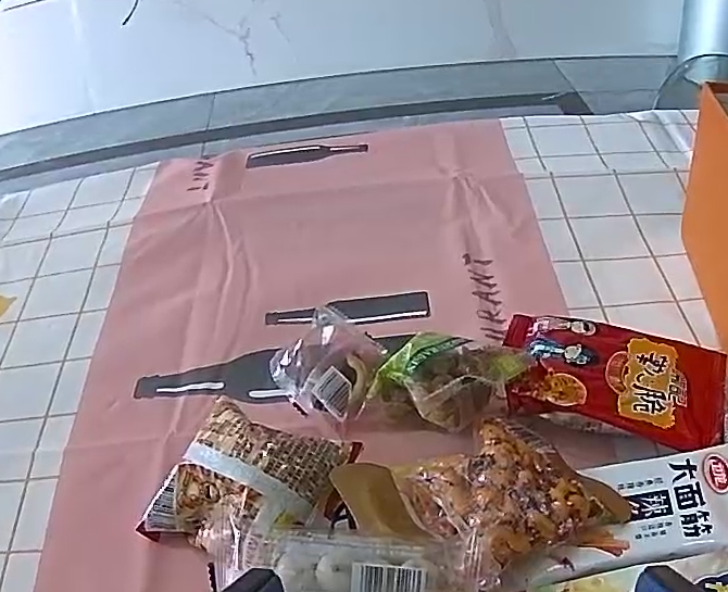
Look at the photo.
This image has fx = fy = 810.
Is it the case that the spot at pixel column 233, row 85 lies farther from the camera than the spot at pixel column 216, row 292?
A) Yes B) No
A
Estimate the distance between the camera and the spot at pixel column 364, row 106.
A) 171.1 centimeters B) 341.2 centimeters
A
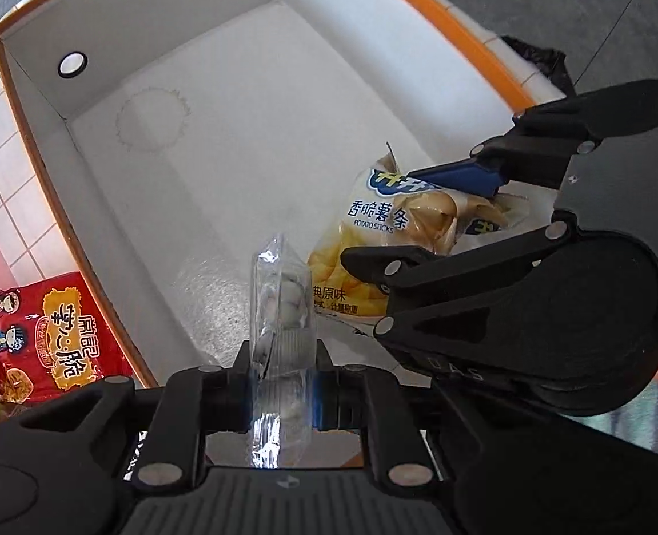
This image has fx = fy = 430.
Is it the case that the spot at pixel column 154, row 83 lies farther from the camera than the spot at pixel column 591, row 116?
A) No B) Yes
B
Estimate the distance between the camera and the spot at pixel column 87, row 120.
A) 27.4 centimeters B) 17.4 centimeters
A
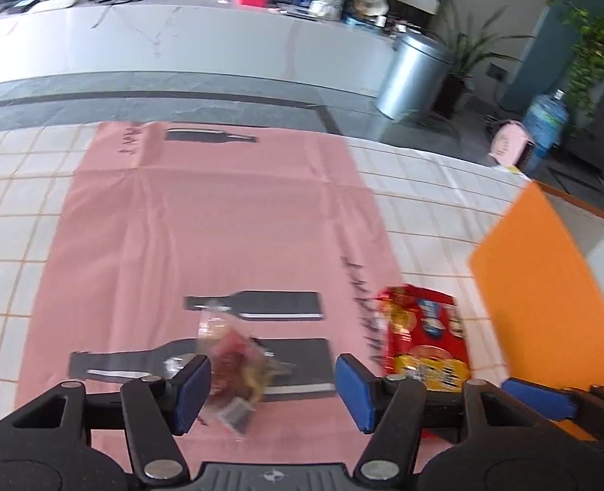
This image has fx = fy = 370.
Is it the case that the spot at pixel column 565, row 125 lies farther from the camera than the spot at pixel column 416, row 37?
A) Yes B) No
A
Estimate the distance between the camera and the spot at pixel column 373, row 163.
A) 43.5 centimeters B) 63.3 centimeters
A
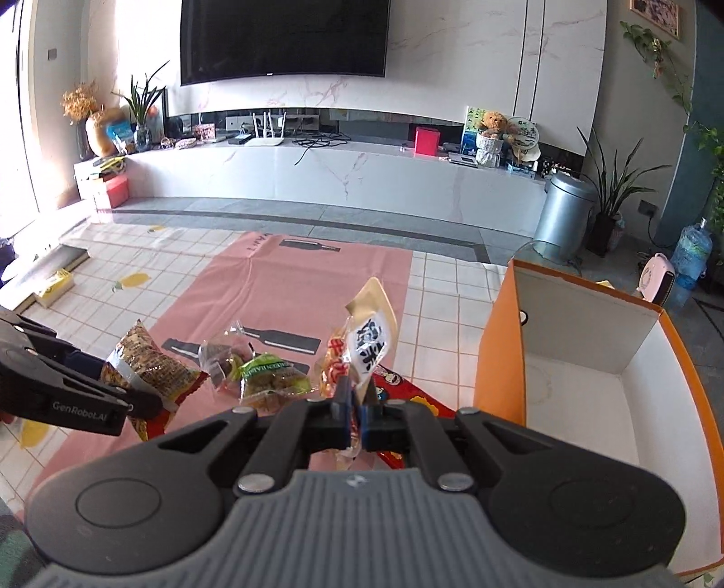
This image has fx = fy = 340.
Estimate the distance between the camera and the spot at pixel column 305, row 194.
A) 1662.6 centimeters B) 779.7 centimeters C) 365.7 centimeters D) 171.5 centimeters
D
